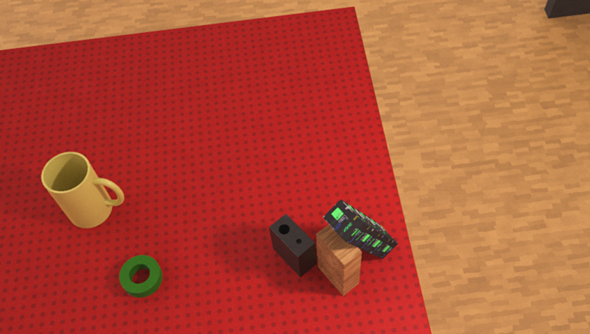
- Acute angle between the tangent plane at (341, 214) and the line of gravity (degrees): 65
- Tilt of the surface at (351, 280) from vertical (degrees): 0
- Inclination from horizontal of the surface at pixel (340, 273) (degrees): 90
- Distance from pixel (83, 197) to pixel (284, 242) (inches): 12
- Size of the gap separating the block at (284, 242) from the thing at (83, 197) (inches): 9
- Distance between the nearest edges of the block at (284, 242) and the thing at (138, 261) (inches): 7
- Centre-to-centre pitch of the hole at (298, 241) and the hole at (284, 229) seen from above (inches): 1
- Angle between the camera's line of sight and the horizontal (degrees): 58
